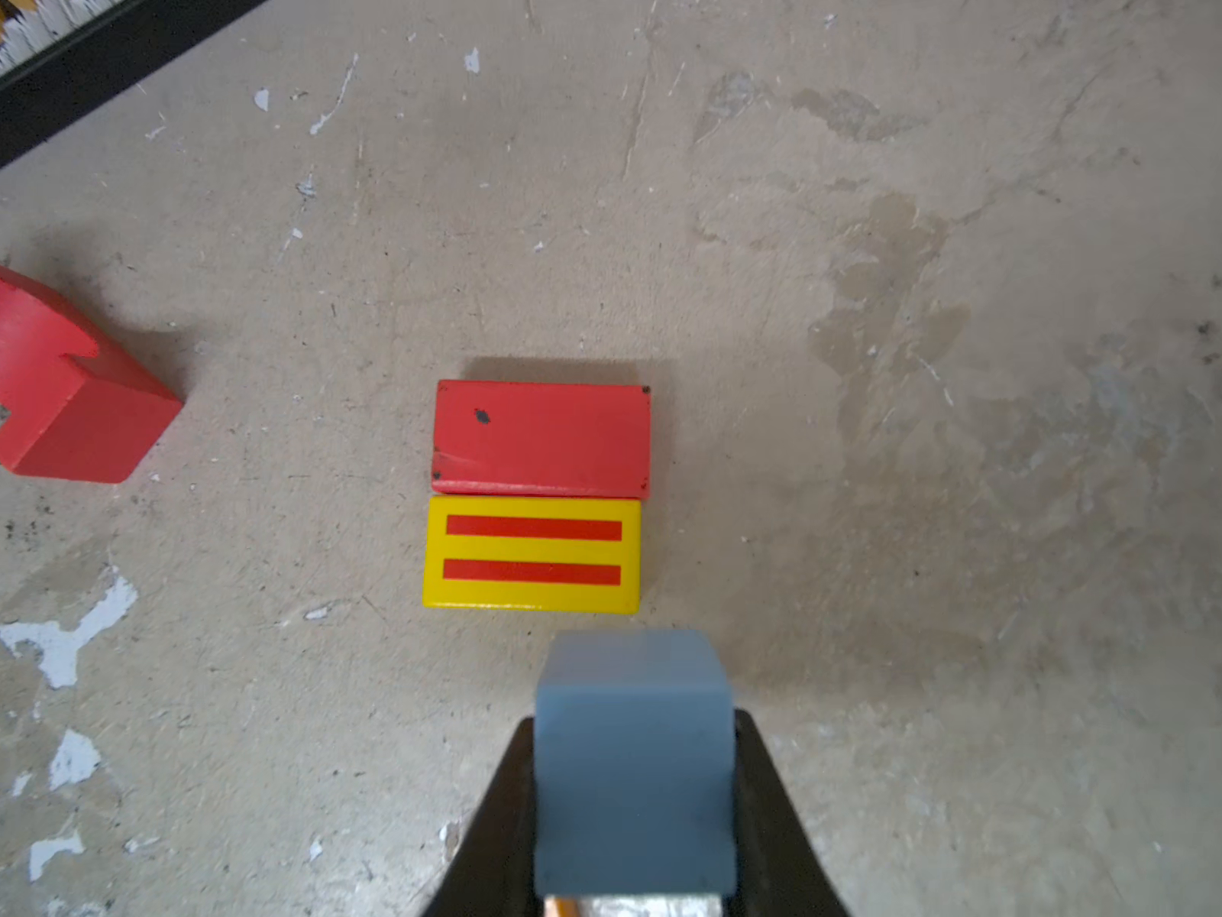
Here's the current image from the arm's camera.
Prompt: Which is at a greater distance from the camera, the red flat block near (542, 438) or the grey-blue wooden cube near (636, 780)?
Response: red flat block

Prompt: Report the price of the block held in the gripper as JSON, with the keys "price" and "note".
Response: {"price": null, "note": "The price can't be told from the photo."}

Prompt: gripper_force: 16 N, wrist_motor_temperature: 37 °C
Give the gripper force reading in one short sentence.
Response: The gripper force reads 16 N.

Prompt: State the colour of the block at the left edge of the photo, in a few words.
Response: Red

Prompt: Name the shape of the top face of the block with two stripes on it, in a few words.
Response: A rectangle

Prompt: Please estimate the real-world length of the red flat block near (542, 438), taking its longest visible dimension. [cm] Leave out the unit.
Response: 6.0

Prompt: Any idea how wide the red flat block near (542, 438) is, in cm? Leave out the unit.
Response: 2.9

